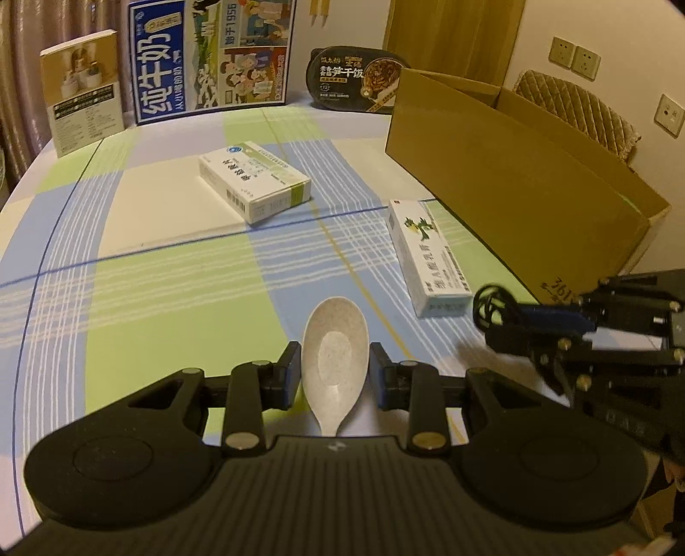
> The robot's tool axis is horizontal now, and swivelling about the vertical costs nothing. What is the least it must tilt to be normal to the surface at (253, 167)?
90°
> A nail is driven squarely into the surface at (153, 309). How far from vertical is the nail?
0°
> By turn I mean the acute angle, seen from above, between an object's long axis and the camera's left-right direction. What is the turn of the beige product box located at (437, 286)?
81°
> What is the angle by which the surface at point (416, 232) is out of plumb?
87°
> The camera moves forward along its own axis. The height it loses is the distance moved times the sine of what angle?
46°
